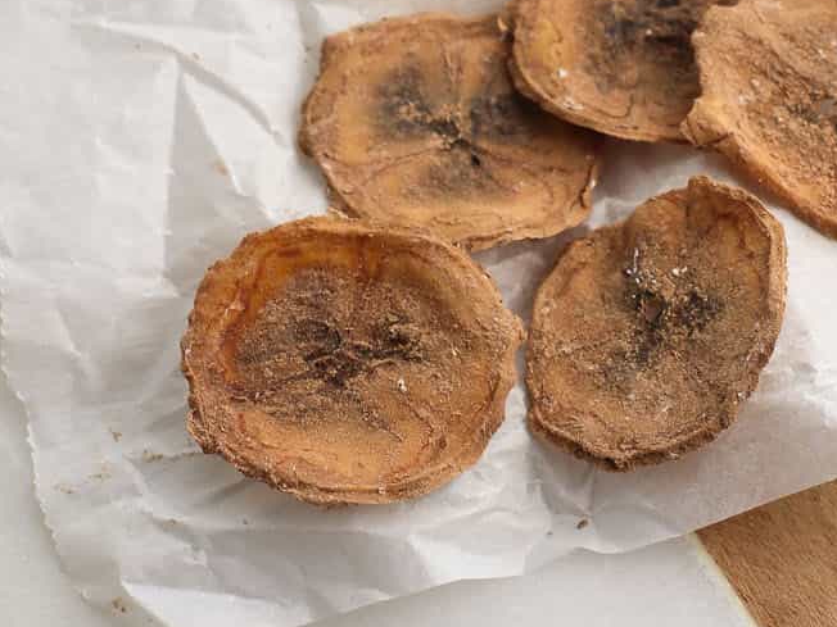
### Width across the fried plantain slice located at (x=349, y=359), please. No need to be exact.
Approx. 4 centimetres.

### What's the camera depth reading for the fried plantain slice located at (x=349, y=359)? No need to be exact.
Approx. 34 centimetres.

